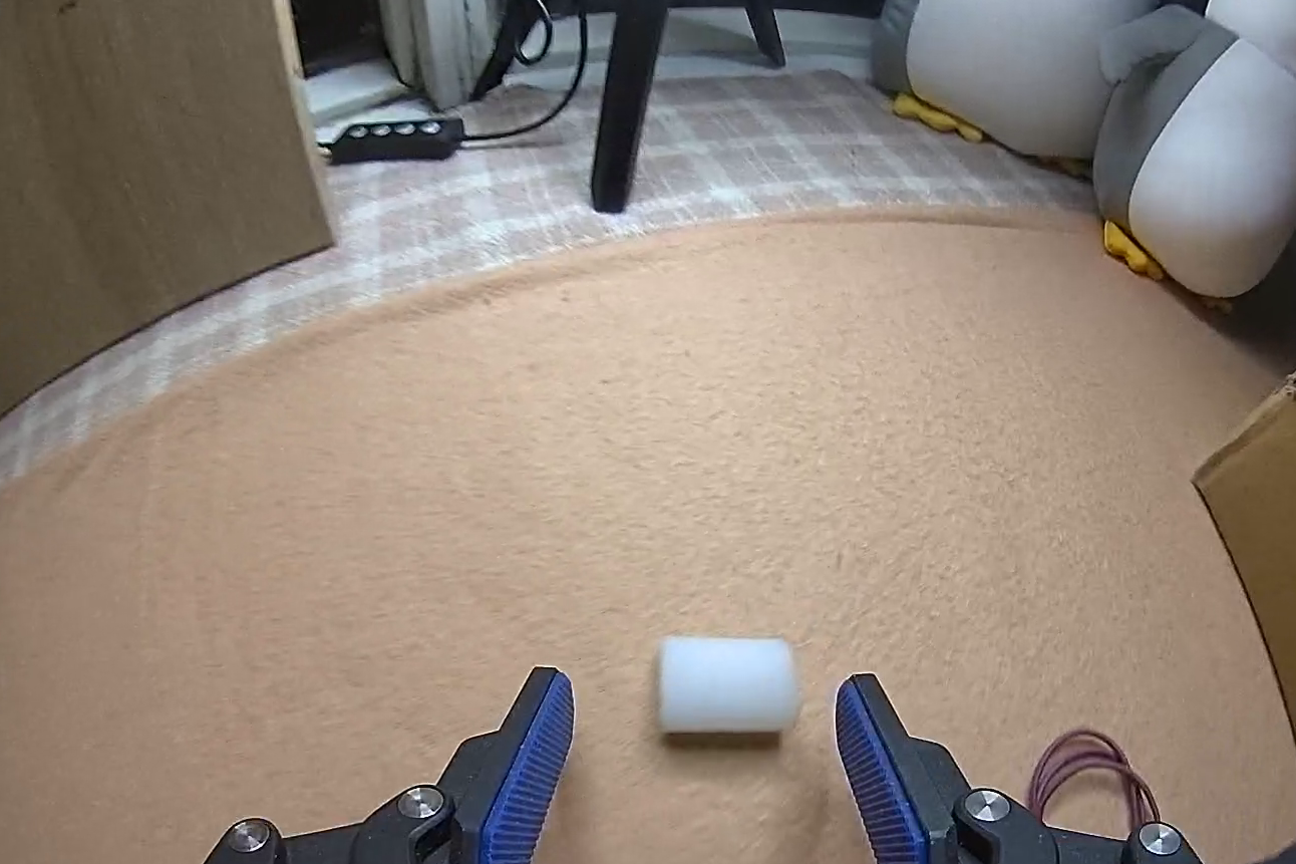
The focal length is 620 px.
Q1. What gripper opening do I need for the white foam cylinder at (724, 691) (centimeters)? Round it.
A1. roughly 2 centimeters

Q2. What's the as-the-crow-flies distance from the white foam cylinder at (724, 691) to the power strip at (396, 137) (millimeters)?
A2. roughly 274 millimeters

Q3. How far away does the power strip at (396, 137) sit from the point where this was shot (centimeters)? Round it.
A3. roughly 22 centimeters

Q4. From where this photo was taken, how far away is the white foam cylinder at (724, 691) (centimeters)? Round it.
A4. roughly 13 centimeters

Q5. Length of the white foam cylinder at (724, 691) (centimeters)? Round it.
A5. roughly 3 centimeters

